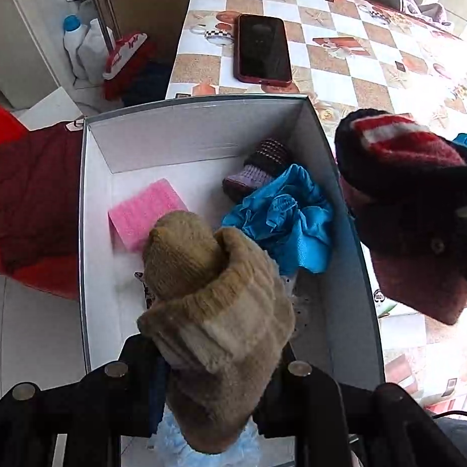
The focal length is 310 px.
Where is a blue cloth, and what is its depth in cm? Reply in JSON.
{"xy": [284, 222], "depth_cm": 23.5}
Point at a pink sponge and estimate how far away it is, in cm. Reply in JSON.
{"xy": [141, 212], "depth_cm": 29.1}
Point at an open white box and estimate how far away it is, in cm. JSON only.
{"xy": [345, 282], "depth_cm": 22.9}
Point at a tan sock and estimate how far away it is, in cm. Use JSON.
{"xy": [214, 318], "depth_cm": 6.9}
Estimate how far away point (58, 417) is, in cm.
6.2
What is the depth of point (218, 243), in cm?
9.4
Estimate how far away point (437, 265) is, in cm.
7.5
